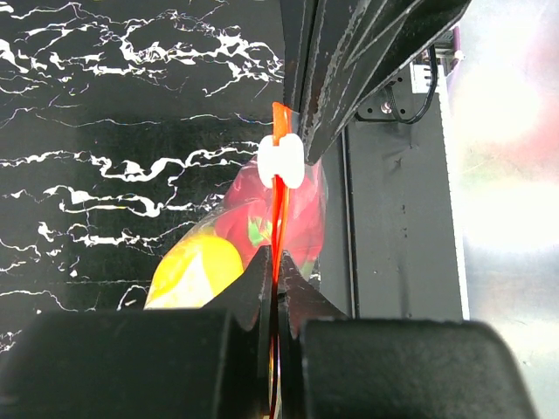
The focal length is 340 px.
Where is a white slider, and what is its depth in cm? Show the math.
Position in the image: (284, 159)
Edge pixels: (257, 161), (303, 161)
Size in pixels = 303 - 257 = 46 px
True size ≈ 1.3 cm
Depth = focal length · true size / size in pixels = 340 · 1.3 / 46 = 9.6 cm
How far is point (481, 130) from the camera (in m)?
0.41
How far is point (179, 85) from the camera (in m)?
0.38
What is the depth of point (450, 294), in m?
0.38
